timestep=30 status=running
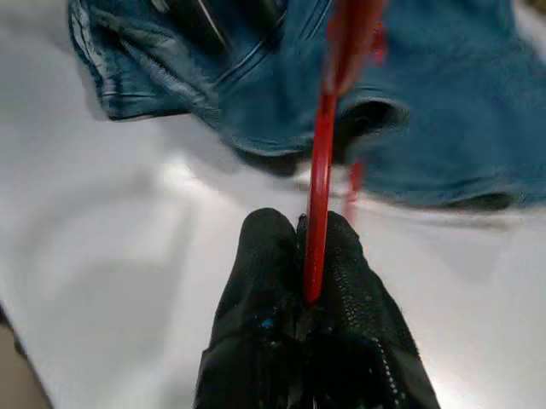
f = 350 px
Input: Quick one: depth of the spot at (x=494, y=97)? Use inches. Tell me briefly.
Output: About 9.2 inches.
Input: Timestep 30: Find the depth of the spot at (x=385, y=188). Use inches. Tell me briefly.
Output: 8.0 inches, roughly.
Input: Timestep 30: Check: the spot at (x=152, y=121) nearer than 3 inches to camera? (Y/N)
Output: N
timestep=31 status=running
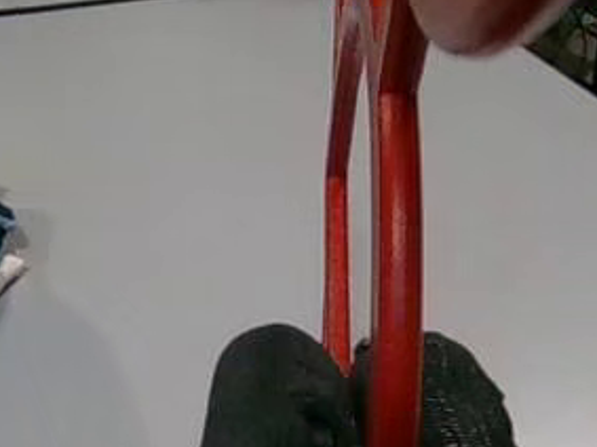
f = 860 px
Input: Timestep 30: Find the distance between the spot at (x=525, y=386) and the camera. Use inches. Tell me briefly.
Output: 6.3 inches, roughly.
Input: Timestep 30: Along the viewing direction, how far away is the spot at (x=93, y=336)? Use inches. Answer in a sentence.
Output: I'd estimate 4.9 inches.
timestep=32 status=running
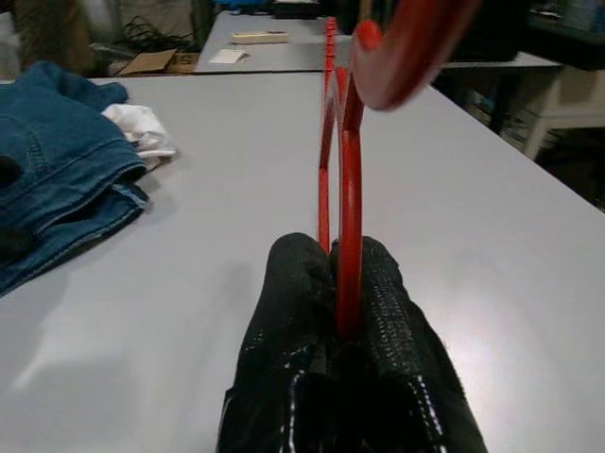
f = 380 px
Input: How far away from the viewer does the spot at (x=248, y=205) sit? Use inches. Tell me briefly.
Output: Approximately 12.7 inches.
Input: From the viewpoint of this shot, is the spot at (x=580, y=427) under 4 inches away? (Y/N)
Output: N
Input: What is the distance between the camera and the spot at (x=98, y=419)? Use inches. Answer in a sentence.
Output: The spot at (x=98, y=419) sits about 6.8 inches away.
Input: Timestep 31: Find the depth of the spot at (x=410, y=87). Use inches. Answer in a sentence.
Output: That's 2.8 inches.
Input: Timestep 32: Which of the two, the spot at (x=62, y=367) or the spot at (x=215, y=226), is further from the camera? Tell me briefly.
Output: the spot at (x=215, y=226)
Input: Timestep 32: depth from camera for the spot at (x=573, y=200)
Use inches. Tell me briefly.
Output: Roughly 13.5 inches from the viewpoint.
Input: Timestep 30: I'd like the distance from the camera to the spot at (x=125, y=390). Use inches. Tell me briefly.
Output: Depth: 4.7 inches.
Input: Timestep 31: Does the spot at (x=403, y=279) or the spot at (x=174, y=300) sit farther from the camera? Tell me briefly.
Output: The spot at (x=174, y=300).
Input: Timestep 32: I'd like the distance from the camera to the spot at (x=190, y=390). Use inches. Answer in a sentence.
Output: I'd estimate 7.3 inches.
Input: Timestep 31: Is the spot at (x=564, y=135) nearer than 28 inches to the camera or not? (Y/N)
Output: Y
